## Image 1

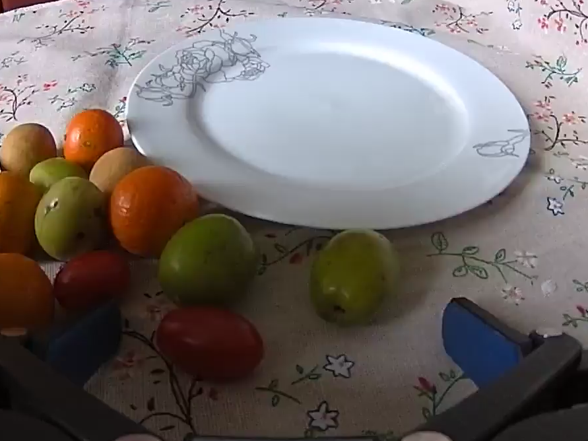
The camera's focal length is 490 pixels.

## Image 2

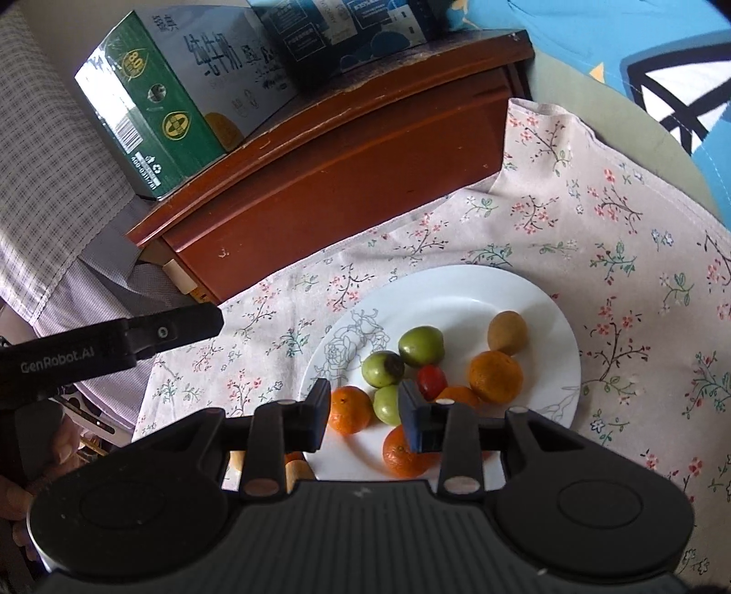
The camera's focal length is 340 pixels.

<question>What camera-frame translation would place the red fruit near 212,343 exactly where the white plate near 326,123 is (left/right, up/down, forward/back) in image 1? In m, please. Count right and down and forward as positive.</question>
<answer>0.042, -0.075, 0.112</answer>
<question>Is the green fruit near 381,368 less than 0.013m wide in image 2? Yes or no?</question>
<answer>no</answer>
